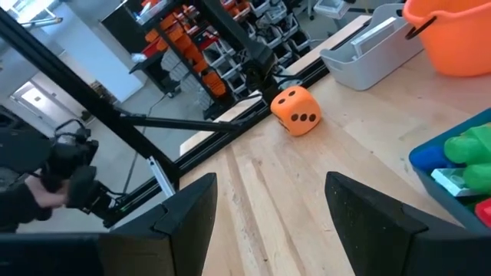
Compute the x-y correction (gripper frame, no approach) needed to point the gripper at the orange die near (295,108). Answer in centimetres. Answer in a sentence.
The sideways and vertical offset from the gripper's axis to the orange die near (295,108) is 9.0 cm to the right and 6.3 cm down.
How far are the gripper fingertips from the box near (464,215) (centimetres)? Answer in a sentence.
Distance from the claw tips to the box near (464,215) is estimated at 26.4 cm.
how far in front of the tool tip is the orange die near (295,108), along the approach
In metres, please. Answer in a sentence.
Moving straight along its axis, the tool tip reaches the level of the orange die near (295,108) after 0.404 m.
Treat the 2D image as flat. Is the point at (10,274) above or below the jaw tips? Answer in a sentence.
The point at (10,274) appears below the jaw tips in the 2D image.
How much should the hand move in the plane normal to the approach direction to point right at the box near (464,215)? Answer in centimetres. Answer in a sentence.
The sideways and vertical offset from the gripper's axis to the box near (464,215) is 21.3 cm to the right and 10.5 cm down.
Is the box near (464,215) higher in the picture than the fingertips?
No.
